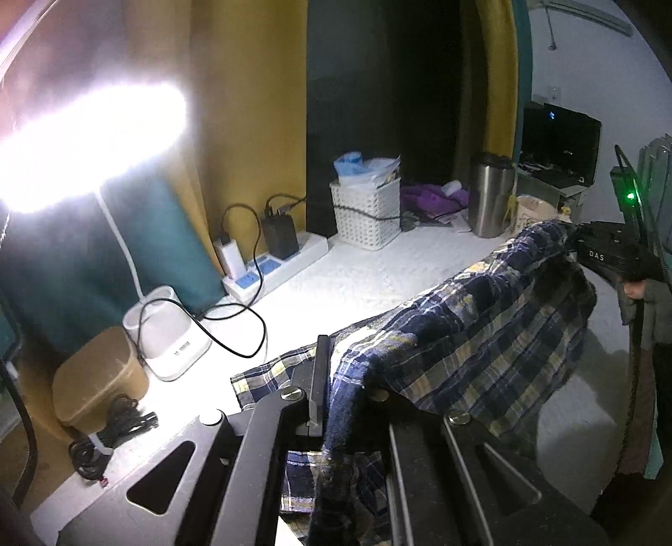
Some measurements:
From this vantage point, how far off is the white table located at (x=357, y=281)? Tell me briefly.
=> It's about 15.7 in away.
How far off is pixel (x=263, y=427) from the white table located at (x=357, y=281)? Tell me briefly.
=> I'd say 13.5 in.
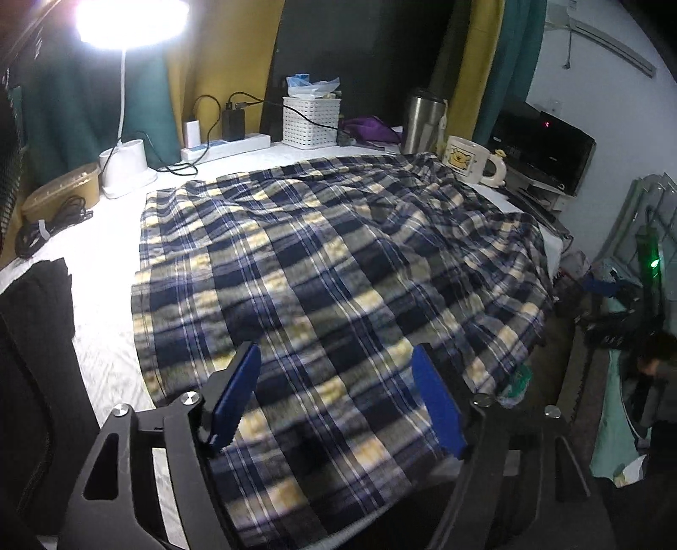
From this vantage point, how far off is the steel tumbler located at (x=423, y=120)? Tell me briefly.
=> It's about 17.6 in away.
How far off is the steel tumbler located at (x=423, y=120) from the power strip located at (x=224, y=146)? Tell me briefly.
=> I'd say 16.0 in.
